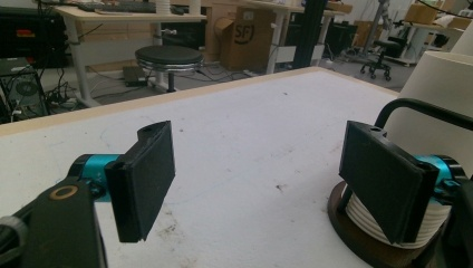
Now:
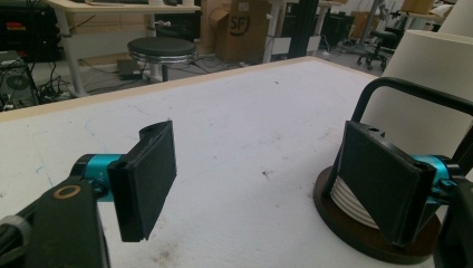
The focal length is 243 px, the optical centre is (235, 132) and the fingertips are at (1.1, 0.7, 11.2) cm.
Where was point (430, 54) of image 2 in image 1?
[447, 77]
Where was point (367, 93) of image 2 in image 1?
[386, 112]
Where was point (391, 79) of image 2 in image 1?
[410, 101]
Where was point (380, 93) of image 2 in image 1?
[400, 113]
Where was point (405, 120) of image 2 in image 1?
[424, 140]
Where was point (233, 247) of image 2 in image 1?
[252, 263]
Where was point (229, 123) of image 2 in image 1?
[240, 135]
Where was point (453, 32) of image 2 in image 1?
[467, 52]
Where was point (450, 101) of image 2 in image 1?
[465, 122]
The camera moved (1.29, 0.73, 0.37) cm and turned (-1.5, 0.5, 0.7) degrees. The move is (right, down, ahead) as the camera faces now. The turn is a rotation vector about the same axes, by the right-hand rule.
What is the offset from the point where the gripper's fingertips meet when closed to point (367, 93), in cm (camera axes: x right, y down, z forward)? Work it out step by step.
In image 1: (386, 112)
Lens distortion: small
Without the rotation = (386, 112) rotated by (1.5, -0.5, -0.7) degrees = (383, 104)
Shift in x = 383 − 367 = 16 px
Pixels from centre = 383 − 235 = 148 px
Depth = (focal length × move right − pixels from centre × move ahead) ÷ shift = (243 × 1.29 − 148 × 0.37) ÷ 16 = (313.47 − 54.76) ÷ 16 = 258.71 ÷ 16 = 16.2 cm
Right of the camera = (x − centre x) × depth ÷ focal length = (367 − 235) × 16.2 ÷ 243 = 8.8 cm
Down from the camera = (y − centre y) × depth ÷ focal length = (93 − 132) × 16.2 ÷ 243 = -2.6 cm
Offset = (right, down, depth) − fingertips = (8.8, -2.6, 16.2) − (1.1, 0.7, 11.2) = (7.7, -3.3, 5.0) cm
Between the fingers? no
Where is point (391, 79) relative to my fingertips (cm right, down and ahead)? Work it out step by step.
In image 1: (410, 101)
Lens distortion: small, but the point shifts too little to triangulate reliably
Depth by eye ≈ 14.4 cm
Right of the camera = (x − centre x) × depth ÷ focal length = (391 − 235) × 14.4 ÷ 243 = 9.2 cm
Down from the camera = (y − centre y) × depth ÷ focal length = (79 − 132) × 14.4 ÷ 243 = -3.1 cm
Offset = (right, down, depth) − fingertips = (9.2, -3.1, 14.4) − (1.1, 0.7, 11.2) = (8.1, -3.8, 3.2) cm
Between the fingers? no
